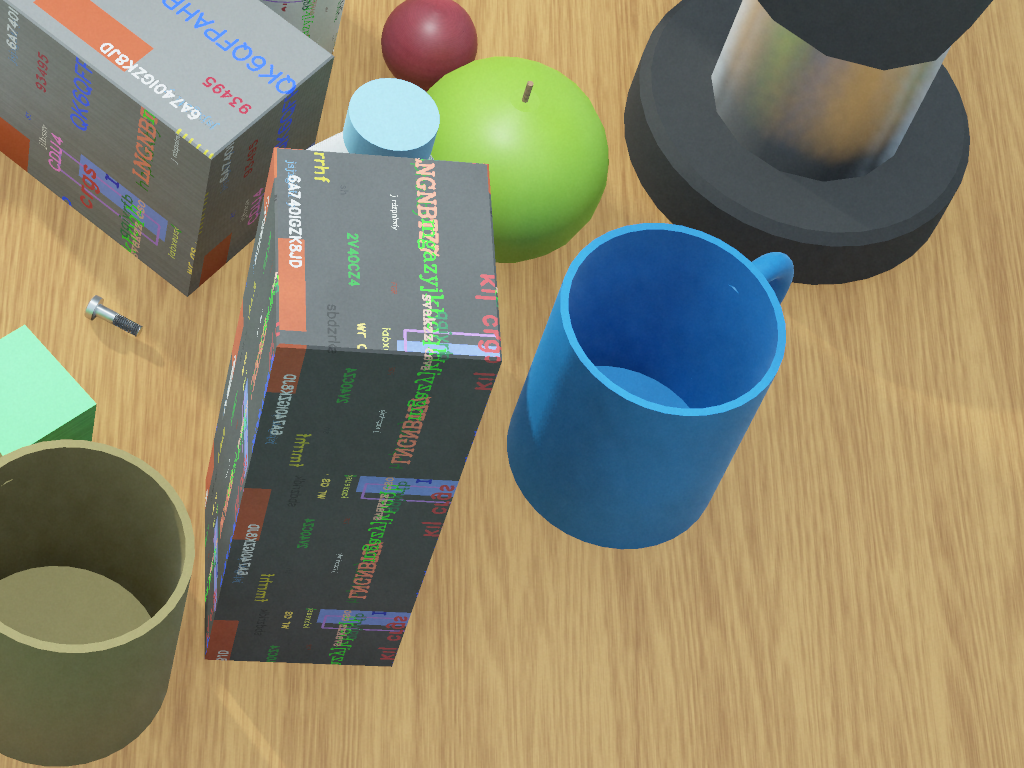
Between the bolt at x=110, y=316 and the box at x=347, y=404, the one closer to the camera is the box.
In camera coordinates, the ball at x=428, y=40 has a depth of 1062 millimetres.
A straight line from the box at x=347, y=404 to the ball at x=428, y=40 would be 305 millimetres long.
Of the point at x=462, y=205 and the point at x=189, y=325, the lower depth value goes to the point at x=462, y=205.
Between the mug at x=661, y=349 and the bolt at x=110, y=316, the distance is 211 millimetres.
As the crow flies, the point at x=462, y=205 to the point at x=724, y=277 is 186 millimetres.
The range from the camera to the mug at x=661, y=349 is 1016 millimetres.
